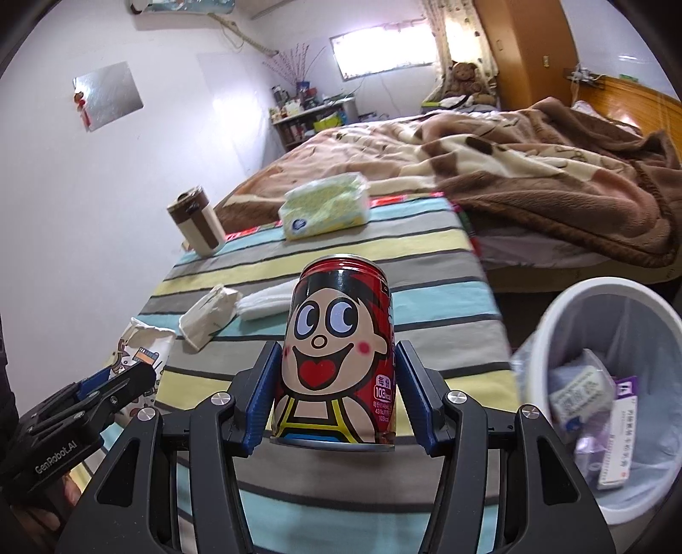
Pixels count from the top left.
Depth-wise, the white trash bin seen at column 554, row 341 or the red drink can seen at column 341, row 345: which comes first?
It's the red drink can.
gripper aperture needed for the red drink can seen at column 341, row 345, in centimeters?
Close to 4.5 centimeters.
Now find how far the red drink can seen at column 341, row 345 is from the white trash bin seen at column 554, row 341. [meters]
Best guess: 0.196 meters.
